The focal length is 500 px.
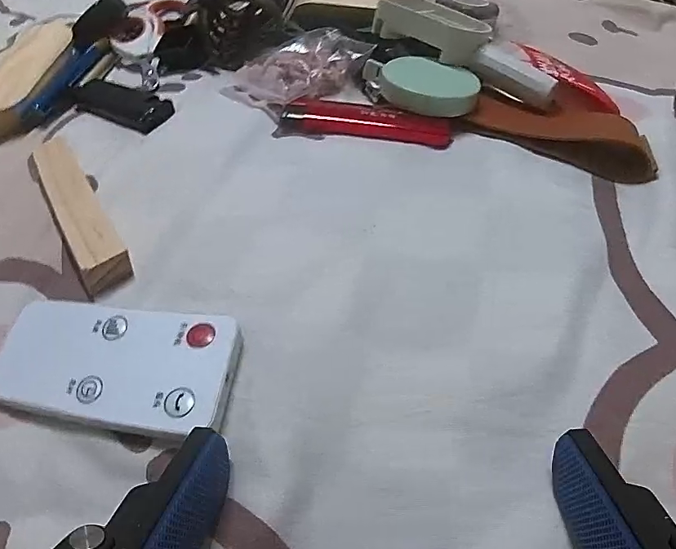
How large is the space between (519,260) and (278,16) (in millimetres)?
192

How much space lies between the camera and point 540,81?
228 millimetres

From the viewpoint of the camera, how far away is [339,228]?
0.588ft

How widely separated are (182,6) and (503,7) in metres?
0.251

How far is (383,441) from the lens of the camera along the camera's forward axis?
121 mm

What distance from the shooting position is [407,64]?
0.239 meters

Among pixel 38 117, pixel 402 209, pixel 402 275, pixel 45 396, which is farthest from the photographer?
pixel 38 117

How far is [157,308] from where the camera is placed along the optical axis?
0.506ft

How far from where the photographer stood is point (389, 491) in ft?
0.364

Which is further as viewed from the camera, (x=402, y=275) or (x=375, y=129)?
(x=375, y=129)

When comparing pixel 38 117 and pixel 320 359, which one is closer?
pixel 320 359

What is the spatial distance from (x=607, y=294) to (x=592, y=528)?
0.302ft

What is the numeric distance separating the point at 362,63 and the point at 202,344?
6.97 inches

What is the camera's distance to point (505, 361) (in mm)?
136

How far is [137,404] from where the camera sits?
12.6cm

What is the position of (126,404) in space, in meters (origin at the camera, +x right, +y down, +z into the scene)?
(-0.058, 0.034, 0.126)

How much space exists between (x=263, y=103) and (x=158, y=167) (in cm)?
6.7

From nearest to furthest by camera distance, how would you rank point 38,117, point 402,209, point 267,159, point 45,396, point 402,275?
1. point 45,396
2. point 402,275
3. point 402,209
4. point 267,159
5. point 38,117

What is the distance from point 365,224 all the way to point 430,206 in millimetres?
27

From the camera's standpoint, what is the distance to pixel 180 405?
4.95 inches

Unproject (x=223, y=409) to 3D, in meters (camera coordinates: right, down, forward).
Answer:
(-0.031, 0.035, 0.127)

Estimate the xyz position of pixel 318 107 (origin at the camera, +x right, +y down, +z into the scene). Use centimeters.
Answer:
(-1.0, -7.9, 23.0)

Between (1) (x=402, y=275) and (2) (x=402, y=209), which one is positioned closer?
(1) (x=402, y=275)
